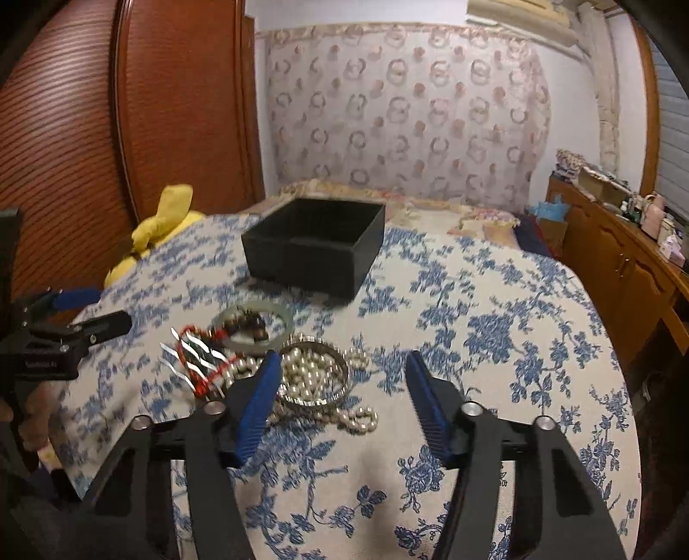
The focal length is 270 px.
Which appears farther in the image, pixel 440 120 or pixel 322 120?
pixel 322 120

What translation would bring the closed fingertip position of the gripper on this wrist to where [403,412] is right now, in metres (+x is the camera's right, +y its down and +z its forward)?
(0.040, 0.047, 0.037)

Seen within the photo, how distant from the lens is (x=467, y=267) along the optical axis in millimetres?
304

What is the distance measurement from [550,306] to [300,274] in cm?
28.6

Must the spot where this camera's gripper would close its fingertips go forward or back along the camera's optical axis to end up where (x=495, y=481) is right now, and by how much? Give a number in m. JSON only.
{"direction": "back", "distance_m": 0.087}

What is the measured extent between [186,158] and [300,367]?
43.35 inches

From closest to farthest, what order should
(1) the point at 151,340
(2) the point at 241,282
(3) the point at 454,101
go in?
(1) the point at 151,340 → (2) the point at 241,282 → (3) the point at 454,101

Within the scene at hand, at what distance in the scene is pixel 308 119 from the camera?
1876mm

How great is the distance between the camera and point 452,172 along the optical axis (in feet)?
5.958

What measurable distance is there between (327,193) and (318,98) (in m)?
1.087

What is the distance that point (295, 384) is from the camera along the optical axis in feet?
0.575

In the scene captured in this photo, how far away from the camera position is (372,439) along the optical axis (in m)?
0.152

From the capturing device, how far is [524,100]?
1.240 m

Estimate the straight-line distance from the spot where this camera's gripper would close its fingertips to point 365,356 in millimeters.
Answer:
78

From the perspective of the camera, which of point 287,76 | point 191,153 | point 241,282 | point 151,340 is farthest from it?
point 287,76

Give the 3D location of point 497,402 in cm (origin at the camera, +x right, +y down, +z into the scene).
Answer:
(11.5, 8.4, 16.1)

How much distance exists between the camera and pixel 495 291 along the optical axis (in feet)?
0.872

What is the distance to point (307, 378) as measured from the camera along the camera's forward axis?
180 mm

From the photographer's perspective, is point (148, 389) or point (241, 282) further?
point (241, 282)

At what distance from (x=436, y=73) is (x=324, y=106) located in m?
0.938

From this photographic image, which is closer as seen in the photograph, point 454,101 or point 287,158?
point 454,101

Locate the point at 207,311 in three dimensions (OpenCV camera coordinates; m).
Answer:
(-0.144, 0.022, 0.256)

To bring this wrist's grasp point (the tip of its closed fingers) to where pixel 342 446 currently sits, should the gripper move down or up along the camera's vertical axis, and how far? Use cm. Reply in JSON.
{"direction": "down", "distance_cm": 6.3}

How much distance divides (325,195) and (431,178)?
3.401 ft

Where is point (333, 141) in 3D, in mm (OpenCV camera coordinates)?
(-77, -1226, 1944)

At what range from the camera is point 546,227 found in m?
1.332

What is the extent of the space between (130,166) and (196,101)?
43.8 cm
